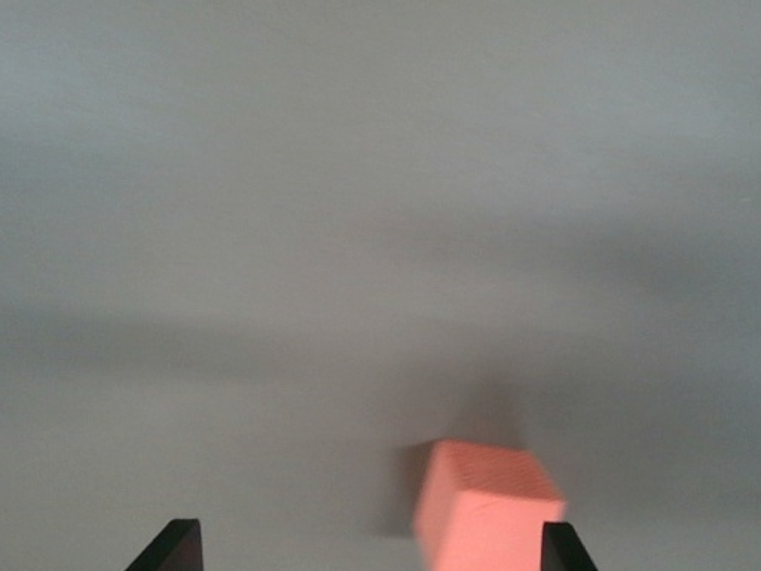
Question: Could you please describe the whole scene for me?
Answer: A reddish-pink block sits on a plain grey surface near the bottom of the view, with soft shadows around it. Two dark gripper fingertips are visible at the bottom edge, one to the left of the block and the other by its right side. The rest of the surface looks empty.

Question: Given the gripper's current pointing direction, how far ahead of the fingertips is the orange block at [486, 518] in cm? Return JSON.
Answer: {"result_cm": 13.6}

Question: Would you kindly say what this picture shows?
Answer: It shows a reddish-pink block on a grey surface, with two dark gripper fingertips at the bottom edge.

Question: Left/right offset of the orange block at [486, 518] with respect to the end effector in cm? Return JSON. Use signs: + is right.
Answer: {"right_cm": 5.2}

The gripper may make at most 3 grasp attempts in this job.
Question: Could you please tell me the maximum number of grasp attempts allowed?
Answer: The maximum is 3 grasp attempts.

